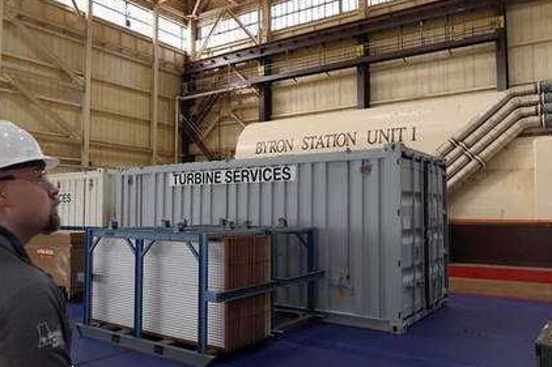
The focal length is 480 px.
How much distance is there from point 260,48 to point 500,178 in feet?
46.5

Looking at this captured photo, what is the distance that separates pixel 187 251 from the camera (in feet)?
19.5

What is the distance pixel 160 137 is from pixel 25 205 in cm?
2522

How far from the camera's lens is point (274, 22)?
2467 cm

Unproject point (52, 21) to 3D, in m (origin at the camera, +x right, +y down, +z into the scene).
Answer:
(-10.22, -7.40, 21.33)

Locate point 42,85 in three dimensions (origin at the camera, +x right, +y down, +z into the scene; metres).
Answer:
(-10.46, -4.38, 20.81)

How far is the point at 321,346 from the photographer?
6.52 metres

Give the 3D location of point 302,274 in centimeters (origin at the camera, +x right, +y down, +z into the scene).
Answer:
(41, 146, 770)

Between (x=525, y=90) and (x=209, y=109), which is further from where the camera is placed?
(x=209, y=109)

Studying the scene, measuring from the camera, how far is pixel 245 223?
8.64m

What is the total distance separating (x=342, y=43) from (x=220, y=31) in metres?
8.26

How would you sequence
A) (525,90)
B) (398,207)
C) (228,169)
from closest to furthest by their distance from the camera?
(398,207)
(228,169)
(525,90)

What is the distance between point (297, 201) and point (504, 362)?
3.80m

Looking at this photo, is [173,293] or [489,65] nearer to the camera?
[173,293]

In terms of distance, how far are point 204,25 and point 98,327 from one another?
2356cm

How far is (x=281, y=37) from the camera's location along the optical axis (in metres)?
24.4

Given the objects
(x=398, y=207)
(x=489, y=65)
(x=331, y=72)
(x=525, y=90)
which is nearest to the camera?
(x=398, y=207)

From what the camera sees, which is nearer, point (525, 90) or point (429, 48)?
point (525, 90)

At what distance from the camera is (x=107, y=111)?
23504 mm

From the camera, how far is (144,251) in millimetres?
6288

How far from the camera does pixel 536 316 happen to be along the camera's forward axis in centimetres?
847

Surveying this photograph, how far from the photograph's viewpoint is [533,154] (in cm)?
1170

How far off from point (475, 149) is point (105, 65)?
1834 cm
